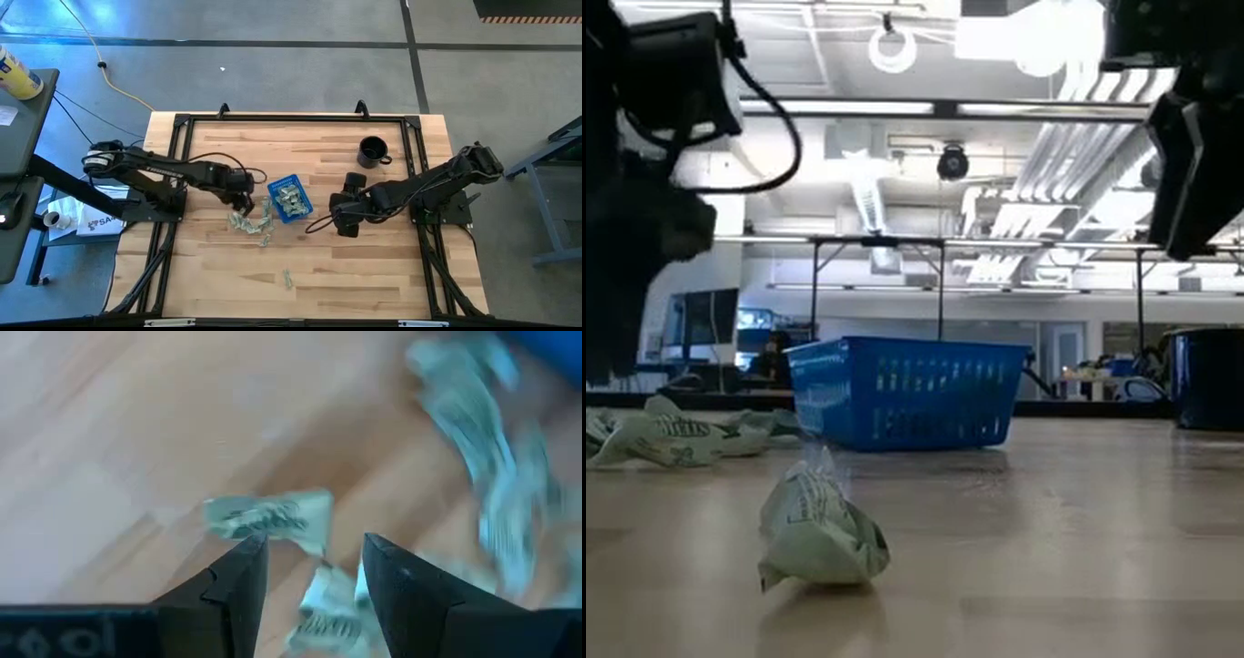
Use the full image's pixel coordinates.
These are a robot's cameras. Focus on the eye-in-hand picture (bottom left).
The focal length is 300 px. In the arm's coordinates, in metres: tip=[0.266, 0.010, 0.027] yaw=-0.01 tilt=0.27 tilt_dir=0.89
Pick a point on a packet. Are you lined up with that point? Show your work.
Packet: pixel (268, 516)
Where the gripper would land: (307, 532)
Offset right in the picture ≈ -0.017 m
Offset up in the picture ≈ 0.008 m
Picture right, in the arm's axes = (cos(yaw), sin(yaw)) = (cos(-0.01), sin(-0.01)) = (1.000, -0.010)
Picture up, in the arm's axes = (-sin(yaw), cos(yaw)) = (0.010, 1.000)
Move = offset right × picture right + offset up × picture up = -0.017 × (1.000, -0.010) + 0.008 × (0.010, 1.000) = (-0.017, 0.008) m
Target = tip + move = (0.266, 0.010) + (-0.017, 0.008) = (0.249, 0.018) m
Distance to move = √((-0.017)² + 0.008²) = 0.019 m
Lined up (within 0.02 m)? 0.019 < 0.02, so yes
